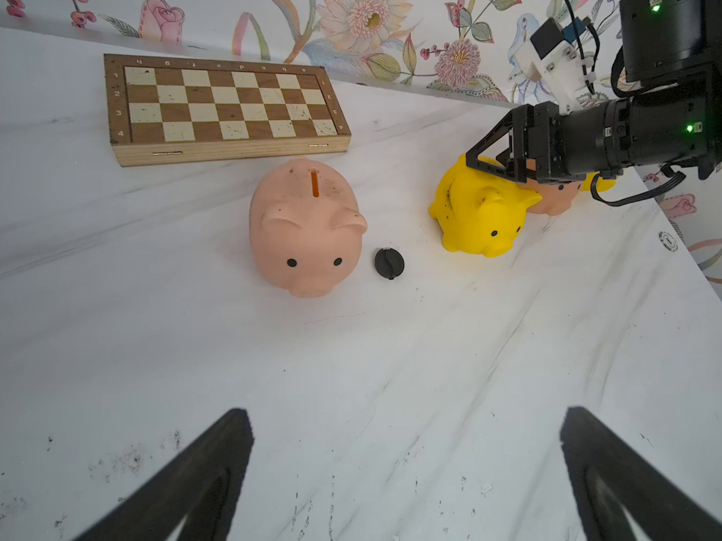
Is the target, the peach-pink piggy bank, left or right of where the fingers are?
1. left 2. right

1. left

Should you shift left or right to be lined up with the loose black plug?
1. right 2. left

2. left

Quick check: fingertips to the loose black plug, along the approach axis, how far?
1. 26 centimetres 2. 14 centimetres 3. 49 centimetres 4. 7 centimetres

1. 26 centimetres

How far forward along the gripper's axis does the peach-pink piggy bank sit relative to the gripper's fingertips?
1. 8 centimetres 2. 17 centimetres 3. 34 centimetres

2. 17 centimetres

